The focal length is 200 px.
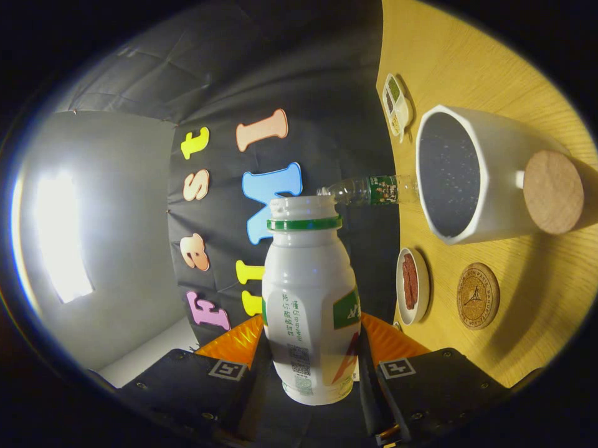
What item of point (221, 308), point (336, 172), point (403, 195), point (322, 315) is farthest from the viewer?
point (221, 308)

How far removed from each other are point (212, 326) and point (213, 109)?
138.8 cm

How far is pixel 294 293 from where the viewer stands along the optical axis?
85 mm

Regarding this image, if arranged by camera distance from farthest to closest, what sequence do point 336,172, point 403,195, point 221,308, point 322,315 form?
point 221,308, point 336,172, point 403,195, point 322,315

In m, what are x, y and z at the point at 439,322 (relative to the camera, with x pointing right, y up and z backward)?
(0.224, -0.182, -0.236)

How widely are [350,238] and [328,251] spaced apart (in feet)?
2.148

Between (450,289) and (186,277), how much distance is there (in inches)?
47.84

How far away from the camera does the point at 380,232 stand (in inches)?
27.02

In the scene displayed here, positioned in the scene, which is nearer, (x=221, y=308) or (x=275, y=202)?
(x=275, y=202)

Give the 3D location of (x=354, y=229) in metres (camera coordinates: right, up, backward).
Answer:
(0.199, -0.021, -0.714)

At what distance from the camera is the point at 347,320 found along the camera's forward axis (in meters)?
0.088

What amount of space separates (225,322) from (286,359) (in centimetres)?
109.5

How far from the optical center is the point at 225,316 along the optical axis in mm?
955

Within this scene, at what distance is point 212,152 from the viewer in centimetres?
87.5

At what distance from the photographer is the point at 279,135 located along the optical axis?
29.86 inches

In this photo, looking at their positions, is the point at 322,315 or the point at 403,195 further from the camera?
the point at 403,195

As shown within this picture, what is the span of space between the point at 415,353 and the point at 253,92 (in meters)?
1.084

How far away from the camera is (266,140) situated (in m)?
0.780

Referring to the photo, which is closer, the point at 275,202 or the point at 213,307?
the point at 275,202

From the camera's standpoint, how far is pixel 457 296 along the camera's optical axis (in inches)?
7.63

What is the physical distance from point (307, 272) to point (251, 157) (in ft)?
2.732

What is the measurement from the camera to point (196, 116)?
87.2cm

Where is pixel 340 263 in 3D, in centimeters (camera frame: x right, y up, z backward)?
(1.9, -2.1, -9.2)
